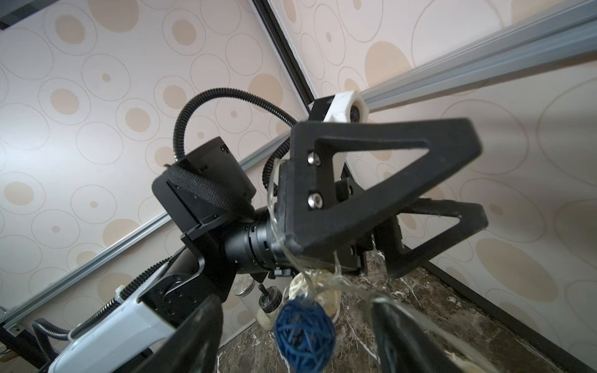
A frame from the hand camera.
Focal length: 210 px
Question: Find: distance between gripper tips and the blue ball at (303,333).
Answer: 0.010 m

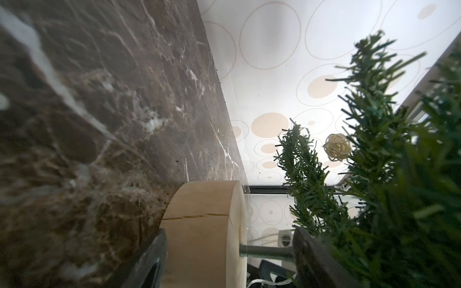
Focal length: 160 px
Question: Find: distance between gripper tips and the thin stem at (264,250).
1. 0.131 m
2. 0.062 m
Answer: 2.

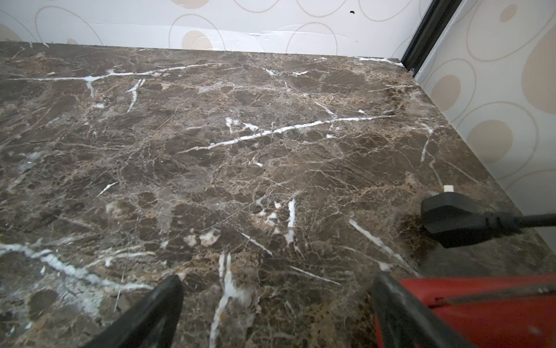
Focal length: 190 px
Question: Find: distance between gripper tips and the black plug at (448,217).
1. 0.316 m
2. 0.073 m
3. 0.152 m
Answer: 3.

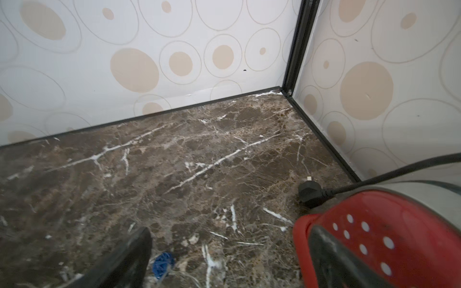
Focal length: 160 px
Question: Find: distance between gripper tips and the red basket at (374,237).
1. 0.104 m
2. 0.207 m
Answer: 1.

